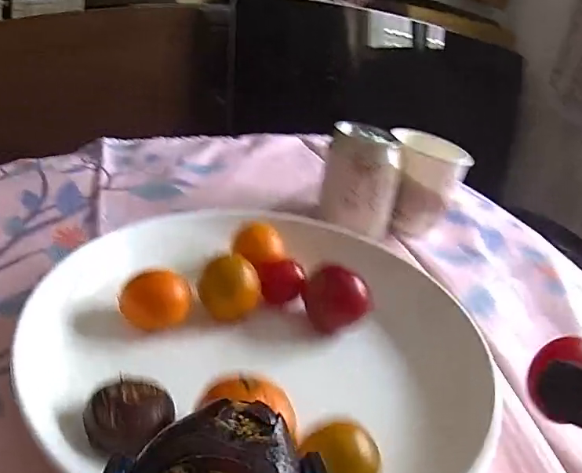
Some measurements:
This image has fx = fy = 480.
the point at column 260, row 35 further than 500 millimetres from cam yes
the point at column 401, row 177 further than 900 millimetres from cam no
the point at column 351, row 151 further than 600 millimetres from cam no
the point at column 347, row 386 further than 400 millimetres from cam no
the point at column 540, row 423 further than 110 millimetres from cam yes
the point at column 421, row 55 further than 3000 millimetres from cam no
